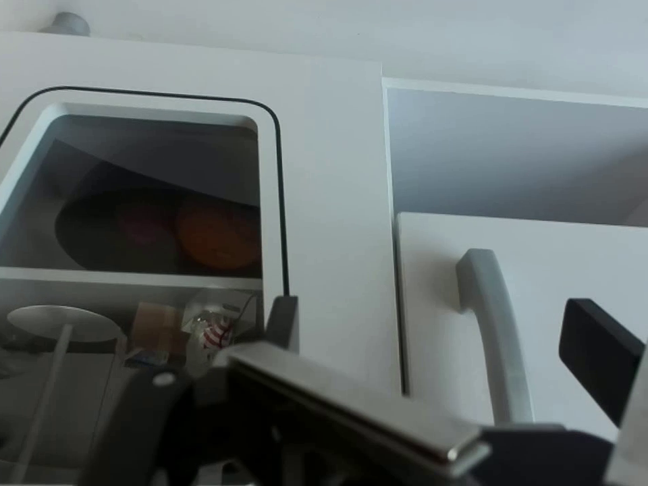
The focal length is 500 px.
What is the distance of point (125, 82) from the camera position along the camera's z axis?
0.283 metres

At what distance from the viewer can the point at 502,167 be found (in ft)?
1.240

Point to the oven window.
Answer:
(154,152)

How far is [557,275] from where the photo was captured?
0.794 ft

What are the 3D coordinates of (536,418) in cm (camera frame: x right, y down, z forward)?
(9.0, 7.4, 20.6)

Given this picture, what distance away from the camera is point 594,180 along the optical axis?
1.267ft

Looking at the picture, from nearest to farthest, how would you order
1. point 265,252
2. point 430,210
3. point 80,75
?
1. point 265,252
2. point 80,75
3. point 430,210

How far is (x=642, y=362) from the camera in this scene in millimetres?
109

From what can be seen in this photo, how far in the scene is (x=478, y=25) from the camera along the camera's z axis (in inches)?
13.72

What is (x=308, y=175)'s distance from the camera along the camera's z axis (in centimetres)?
25.8

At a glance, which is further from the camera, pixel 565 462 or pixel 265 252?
pixel 265 252

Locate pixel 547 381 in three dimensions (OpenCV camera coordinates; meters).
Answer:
(0.098, 0.061, 0.214)

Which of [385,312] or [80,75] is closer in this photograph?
[385,312]

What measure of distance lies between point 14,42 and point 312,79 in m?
0.173

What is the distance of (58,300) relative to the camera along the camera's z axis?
24.9 cm

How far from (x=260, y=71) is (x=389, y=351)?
0.593 feet

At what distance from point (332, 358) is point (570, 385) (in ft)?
0.346

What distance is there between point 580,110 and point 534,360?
194mm
